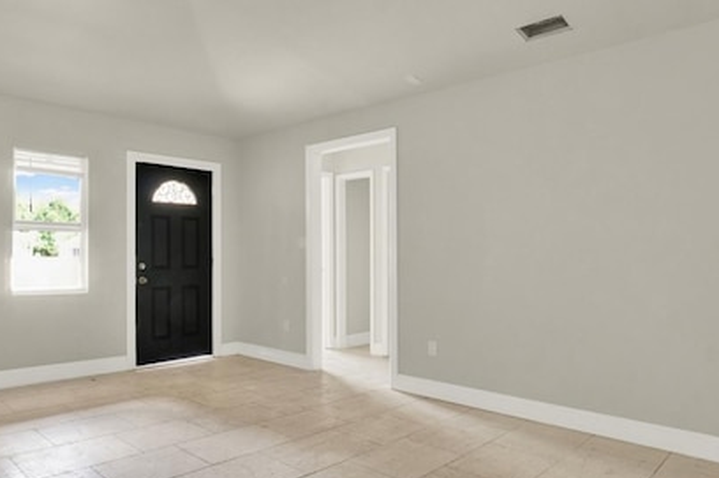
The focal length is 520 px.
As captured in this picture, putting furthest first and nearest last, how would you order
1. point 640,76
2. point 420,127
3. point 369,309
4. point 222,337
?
1. point 369,309
2. point 222,337
3. point 420,127
4. point 640,76

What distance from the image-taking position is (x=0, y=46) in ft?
11.4

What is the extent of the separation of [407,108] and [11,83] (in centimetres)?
347

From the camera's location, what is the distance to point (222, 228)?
20.6ft

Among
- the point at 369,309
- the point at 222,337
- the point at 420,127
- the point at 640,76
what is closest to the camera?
the point at 640,76

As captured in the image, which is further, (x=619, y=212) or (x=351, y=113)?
(x=351, y=113)

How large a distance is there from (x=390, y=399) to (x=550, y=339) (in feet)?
4.46

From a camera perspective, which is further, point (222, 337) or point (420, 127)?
point (222, 337)

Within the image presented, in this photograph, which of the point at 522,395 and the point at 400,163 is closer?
the point at 522,395

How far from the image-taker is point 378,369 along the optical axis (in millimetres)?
5781

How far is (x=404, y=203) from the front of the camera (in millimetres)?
4890

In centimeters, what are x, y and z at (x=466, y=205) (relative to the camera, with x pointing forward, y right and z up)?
(454, 85, 27)

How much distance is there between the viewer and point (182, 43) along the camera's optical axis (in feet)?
11.8

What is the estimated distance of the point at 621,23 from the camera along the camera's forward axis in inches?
140

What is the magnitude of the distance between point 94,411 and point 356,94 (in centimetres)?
346

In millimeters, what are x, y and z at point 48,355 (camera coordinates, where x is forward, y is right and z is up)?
(4644, -2997, -1119)

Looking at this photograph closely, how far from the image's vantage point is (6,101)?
14.6 ft

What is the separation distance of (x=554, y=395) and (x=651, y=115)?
202 centimetres

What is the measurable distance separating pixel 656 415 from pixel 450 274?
5.58ft

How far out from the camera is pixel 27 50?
3.56 meters

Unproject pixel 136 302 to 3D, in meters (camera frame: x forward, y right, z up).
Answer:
(5.42, -2.44, -0.69)

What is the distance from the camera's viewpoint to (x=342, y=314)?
285 inches

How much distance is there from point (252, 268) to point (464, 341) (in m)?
2.85
